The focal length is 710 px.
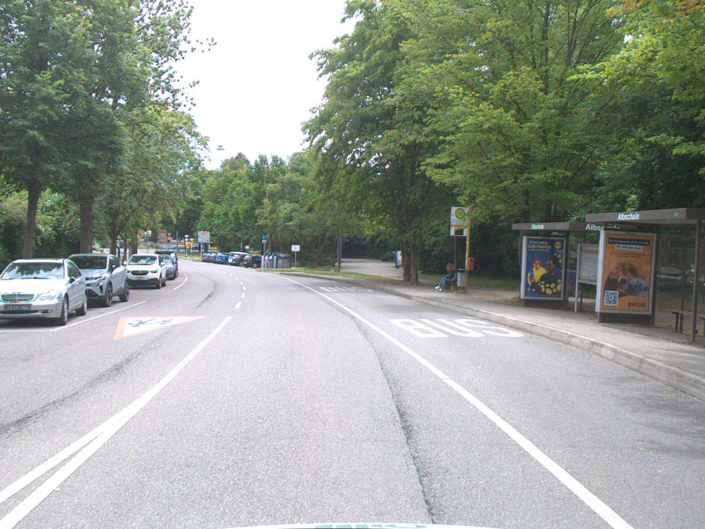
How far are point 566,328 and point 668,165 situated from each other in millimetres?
13102

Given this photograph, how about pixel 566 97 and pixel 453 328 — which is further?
pixel 566 97

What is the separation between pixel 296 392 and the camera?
8206 millimetres

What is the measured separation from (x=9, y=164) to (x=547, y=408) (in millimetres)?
22204

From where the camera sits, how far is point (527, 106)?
2300cm

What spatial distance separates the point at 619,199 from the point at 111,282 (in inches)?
815

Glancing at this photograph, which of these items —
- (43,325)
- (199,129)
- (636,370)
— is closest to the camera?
(636,370)

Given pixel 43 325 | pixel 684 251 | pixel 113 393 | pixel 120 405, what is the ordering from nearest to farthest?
1. pixel 120 405
2. pixel 113 393
3. pixel 43 325
4. pixel 684 251

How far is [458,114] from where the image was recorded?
24295mm

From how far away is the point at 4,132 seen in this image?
73.8 ft

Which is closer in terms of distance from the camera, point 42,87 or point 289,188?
point 42,87

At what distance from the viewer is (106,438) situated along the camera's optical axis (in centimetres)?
613

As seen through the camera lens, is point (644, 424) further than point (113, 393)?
No

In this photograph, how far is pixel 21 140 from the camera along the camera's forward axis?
19.9 meters

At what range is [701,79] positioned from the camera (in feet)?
42.3

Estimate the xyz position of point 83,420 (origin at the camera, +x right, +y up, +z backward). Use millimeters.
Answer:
(-2572, -1415, -6728)

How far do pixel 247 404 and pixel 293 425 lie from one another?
98cm

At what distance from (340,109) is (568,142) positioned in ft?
50.9

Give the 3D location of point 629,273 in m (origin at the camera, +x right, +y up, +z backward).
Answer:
(6.61, -0.19, -17.18)

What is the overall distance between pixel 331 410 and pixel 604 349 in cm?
592

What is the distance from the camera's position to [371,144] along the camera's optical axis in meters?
33.4

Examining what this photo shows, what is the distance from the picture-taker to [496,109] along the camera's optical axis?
24.8 meters

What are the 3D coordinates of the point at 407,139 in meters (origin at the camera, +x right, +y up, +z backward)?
(2.54, 5.47, -32.88)
